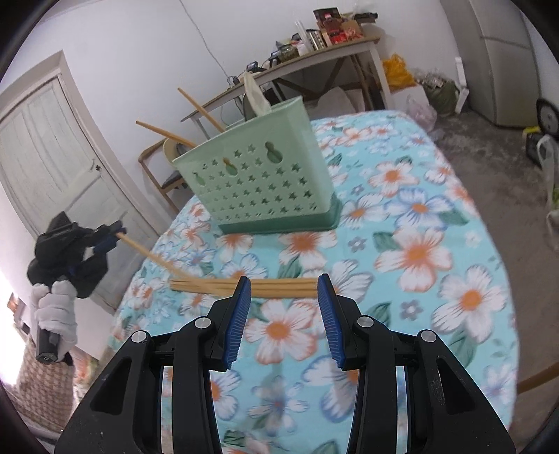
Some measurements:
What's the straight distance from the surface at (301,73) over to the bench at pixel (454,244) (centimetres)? Approx. 198.4 centimeters.
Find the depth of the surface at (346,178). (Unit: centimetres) Approx. 28.4 centimeters.
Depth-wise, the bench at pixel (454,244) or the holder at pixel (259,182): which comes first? The bench.
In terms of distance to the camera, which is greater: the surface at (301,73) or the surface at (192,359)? The surface at (301,73).
